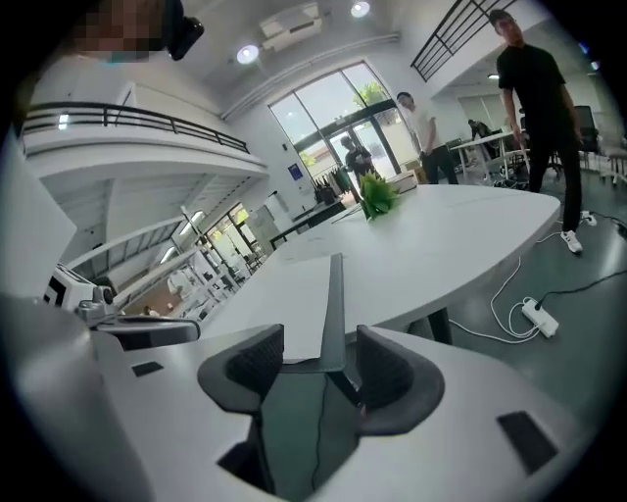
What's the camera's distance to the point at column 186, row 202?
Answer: 285 centimetres
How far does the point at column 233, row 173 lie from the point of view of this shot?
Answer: 290 centimetres
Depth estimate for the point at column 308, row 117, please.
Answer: 379 centimetres
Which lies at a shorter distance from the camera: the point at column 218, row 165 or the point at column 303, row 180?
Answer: The point at column 218, row 165
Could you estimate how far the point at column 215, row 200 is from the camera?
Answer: 419 centimetres
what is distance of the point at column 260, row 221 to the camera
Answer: 461 centimetres
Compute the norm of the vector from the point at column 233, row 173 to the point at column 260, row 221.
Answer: 189 centimetres
